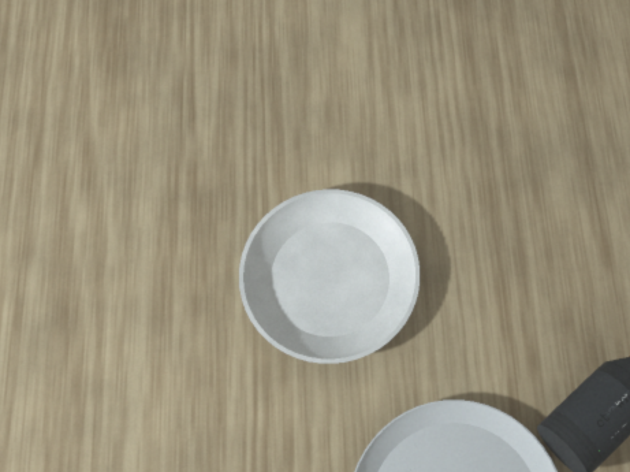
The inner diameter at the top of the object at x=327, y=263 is 13.2cm.
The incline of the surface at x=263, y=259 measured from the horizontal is 31°.
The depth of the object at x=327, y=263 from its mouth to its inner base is 1.4cm.
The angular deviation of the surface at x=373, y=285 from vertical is 90°.
